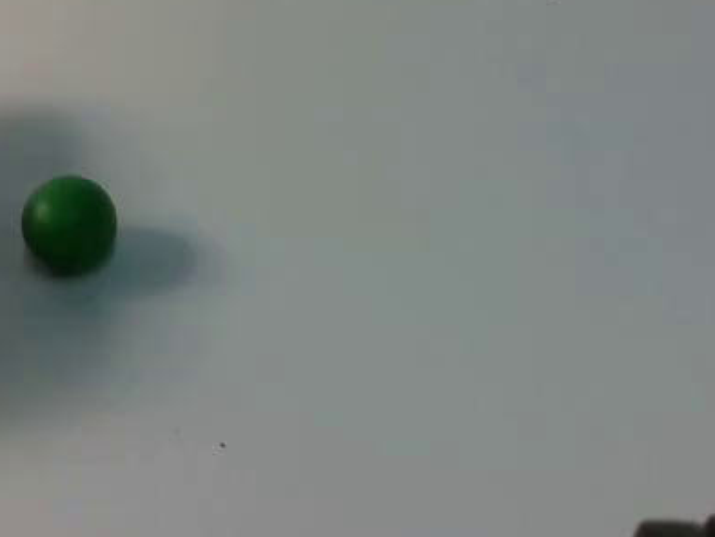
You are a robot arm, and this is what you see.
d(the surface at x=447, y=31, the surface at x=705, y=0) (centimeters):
15
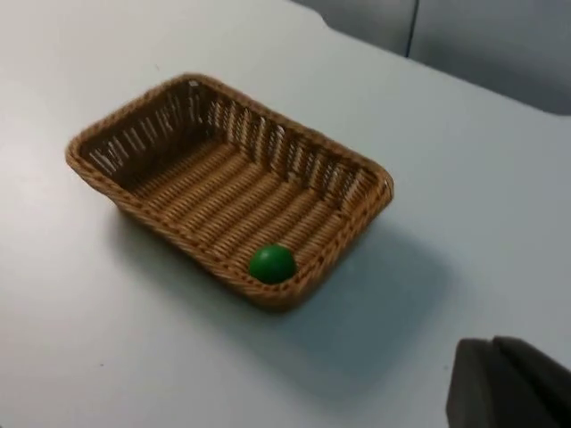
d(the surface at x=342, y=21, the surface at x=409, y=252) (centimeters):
49
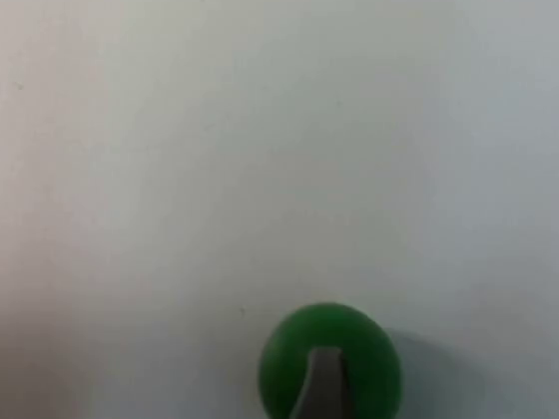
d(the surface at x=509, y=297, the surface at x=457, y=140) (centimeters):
6
